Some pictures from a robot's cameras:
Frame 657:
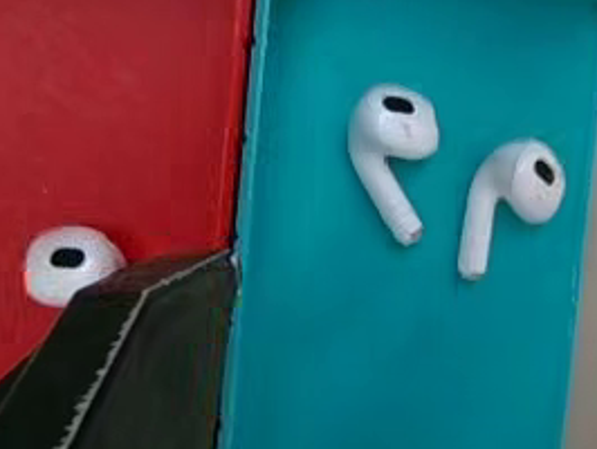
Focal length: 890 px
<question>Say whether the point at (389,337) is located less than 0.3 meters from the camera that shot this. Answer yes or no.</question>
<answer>yes</answer>
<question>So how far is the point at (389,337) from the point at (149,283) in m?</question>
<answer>0.101 meters</answer>
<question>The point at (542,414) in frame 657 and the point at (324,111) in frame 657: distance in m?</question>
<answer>0.076 meters</answer>
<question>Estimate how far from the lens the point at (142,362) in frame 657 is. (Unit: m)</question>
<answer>0.074 meters</answer>
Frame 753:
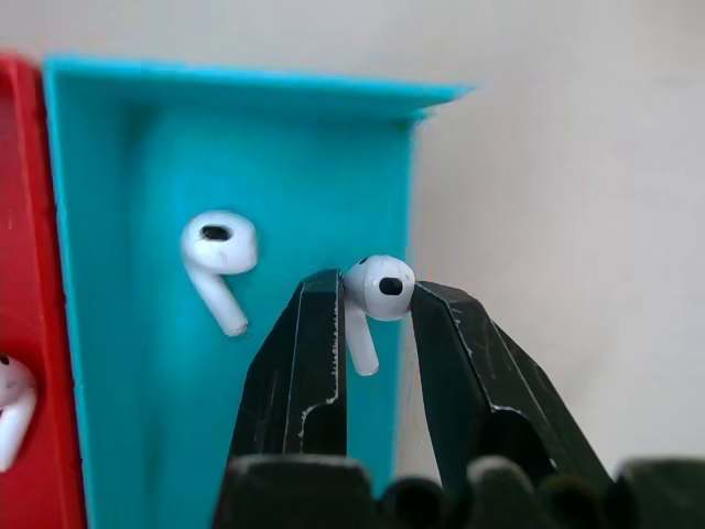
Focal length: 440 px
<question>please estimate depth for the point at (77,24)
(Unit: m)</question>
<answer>0.099 meters</answer>
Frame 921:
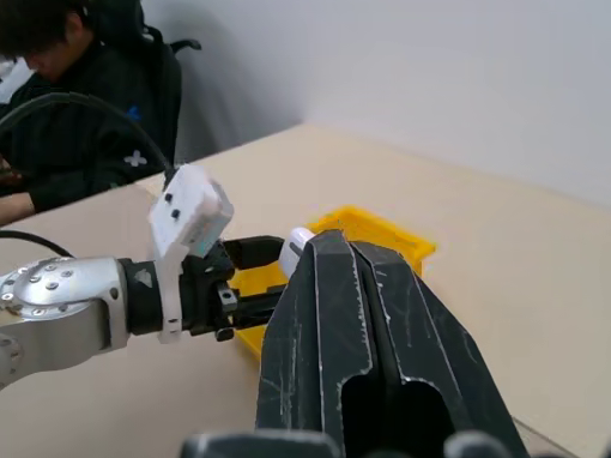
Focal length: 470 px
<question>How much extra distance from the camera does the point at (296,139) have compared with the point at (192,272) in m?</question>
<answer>0.650 meters</answer>
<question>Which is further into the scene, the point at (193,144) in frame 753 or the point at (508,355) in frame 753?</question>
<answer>the point at (193,144) in frame 753</answer>
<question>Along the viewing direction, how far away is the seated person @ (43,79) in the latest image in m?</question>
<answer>1.009 meters</answer>
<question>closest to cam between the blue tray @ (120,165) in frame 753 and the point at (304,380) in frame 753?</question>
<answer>the point at (304,380) in frame 753</answer>
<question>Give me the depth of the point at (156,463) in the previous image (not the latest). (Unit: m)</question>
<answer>0.116 meters</answer>
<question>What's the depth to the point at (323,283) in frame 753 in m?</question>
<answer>0.093 meters</answer>
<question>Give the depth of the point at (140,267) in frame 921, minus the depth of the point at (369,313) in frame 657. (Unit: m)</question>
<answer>0.123 meters</answer>
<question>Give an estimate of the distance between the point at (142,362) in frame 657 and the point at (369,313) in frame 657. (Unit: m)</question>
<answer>0.105 meters</answer>
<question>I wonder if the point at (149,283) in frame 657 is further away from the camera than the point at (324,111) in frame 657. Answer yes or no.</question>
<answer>no</answer>
